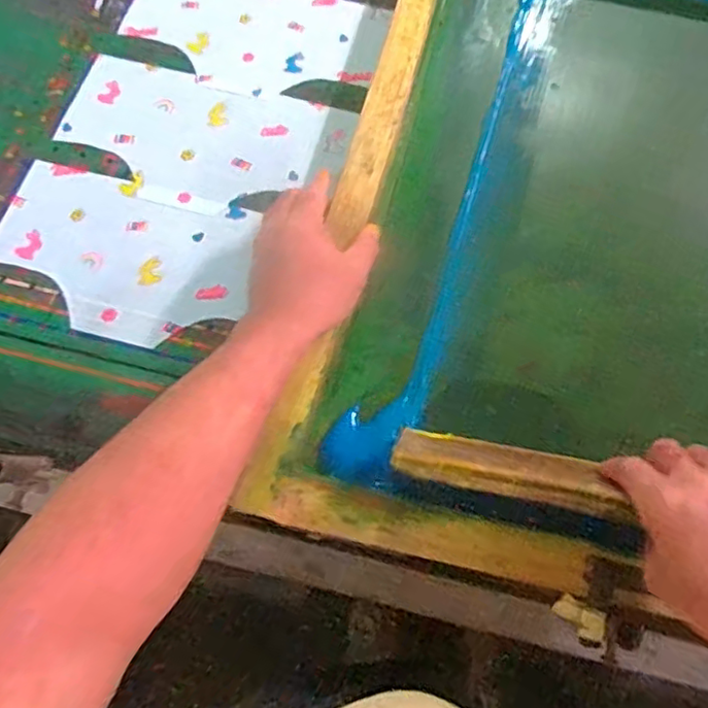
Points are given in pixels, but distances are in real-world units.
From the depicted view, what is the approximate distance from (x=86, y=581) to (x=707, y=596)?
35.5 centimetres

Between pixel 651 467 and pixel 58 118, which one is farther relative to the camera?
pixel 58 118

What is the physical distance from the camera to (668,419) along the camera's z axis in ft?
1.764

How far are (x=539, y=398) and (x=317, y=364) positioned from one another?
7.84 inches

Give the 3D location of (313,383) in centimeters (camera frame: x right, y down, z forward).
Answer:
(-3.0, 2.2, 54.7)

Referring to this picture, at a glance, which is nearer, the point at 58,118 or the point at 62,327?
the point at 62,327

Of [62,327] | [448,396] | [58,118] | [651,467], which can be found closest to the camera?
[651,467]

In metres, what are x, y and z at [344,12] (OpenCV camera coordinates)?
(-0.012, -0.408, 0.700)

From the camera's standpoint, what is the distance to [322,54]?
69.4 centimetres

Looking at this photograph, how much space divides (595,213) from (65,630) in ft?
1.739

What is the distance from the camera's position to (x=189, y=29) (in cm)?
72.1

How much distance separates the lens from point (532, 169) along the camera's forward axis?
61.7cm

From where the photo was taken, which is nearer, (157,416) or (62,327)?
(157,416)

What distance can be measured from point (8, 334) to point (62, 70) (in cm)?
31.3

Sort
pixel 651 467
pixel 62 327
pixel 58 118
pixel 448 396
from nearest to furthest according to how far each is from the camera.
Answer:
pixel 651 467 → pixel 448 396 → pixel 62 327 → pixel 58 118

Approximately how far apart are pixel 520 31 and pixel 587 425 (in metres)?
0.459

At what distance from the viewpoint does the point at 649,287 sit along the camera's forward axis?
0.564 meters

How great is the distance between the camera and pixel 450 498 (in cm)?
53.9

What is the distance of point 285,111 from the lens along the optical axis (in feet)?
2.230

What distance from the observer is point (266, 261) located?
53.6cm

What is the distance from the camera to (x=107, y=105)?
27.99 inches

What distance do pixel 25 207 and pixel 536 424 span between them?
562 mm

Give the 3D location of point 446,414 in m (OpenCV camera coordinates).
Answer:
(0.086, 0.053, 0.560)
